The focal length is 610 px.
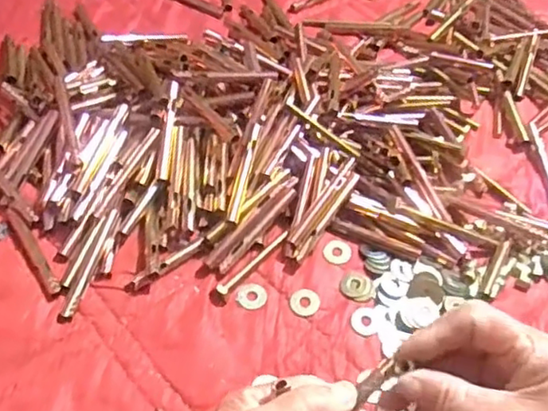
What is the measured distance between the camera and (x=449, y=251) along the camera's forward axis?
0.487 metres

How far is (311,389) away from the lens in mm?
308

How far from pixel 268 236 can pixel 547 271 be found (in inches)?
8.80

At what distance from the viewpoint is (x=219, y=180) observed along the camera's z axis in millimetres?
495

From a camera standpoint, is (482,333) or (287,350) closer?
(482,333)

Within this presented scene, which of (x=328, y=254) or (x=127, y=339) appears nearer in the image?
(x=127, y=339)

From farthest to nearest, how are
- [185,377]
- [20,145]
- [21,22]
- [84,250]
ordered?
1. [21,22]
2. [20,145]
3. [84,250]
4. [185,377]

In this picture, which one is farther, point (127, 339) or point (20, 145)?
point (20, 145)

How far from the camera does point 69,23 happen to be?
2.051 feet

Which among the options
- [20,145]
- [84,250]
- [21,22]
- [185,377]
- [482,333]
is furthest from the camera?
[21,22]

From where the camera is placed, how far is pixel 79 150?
495mm

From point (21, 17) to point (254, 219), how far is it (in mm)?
350

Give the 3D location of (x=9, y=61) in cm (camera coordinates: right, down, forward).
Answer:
(-24.2, -13.2, 56.8)

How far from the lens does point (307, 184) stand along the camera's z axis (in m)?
0.497

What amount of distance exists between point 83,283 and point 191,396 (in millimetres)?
118

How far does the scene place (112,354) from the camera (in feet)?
1.389

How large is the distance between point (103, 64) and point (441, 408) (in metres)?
0.437

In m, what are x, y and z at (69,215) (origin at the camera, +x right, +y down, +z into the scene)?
(-0.156, 0.008, 0.473)

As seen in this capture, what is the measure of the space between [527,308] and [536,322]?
0.013 metres

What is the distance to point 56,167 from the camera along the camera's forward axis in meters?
0.496

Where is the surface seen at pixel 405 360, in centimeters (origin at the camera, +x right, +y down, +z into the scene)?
(6.9, 8.1, 31.8)

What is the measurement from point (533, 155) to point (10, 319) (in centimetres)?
46.2

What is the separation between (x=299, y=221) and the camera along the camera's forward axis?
0.486 m
